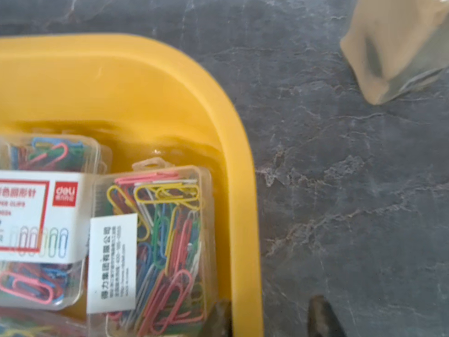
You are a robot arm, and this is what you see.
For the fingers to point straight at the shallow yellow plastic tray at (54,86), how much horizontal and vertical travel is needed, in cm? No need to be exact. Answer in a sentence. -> To center the shallow yellow plastic tray at (54,86) on the tool axis, the gripper moves 9 cm left and 5 cm up.
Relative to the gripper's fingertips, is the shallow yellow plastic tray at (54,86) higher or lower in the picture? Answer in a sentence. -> In the picture, the shallow yellow plastic tray at (54,86) appears higher than the gripper's fingertips.
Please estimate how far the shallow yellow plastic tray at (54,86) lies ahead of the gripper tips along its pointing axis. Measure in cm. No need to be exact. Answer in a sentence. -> For the fingertips to be even with the shallow yellow plastic tray at (54,86), the arm must advance 5 cm.
